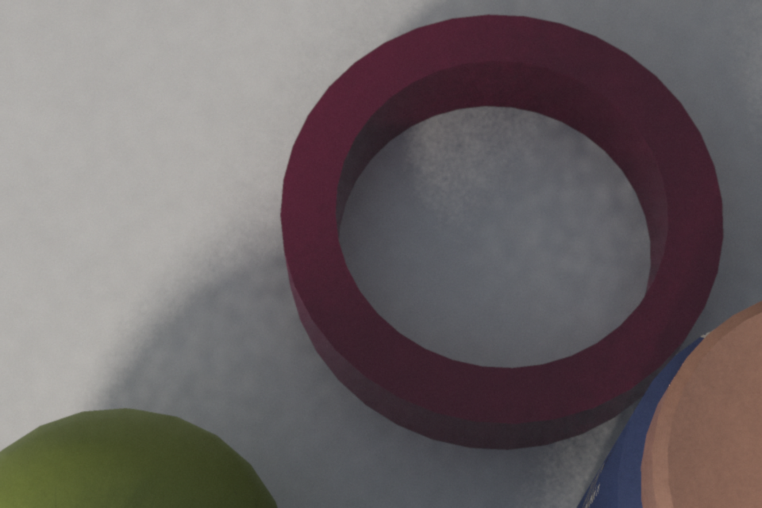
Where along the depth axis is the point at <710, 271>, counting from the camera? No need to be exact. Say it as you would aloud.
Thirty-four centimetres
depth of the point at <26, 192>
No need to be exact. Say it as you would aloud.
Thirty-seven centimetres
how far is the point at <402, 2> from the point at <440, 66> in real life
No need to be exact. Say it as you would aloud.
Four centimetres
what depth is the point at <226, 386> at
No need to be exact. Say it as you would aloud.
Thirty-five centimetres
What's the range from the camera to the point at <440, 66>? No need to be exact. Say it as you would aloud.
Thirty-five centimetres
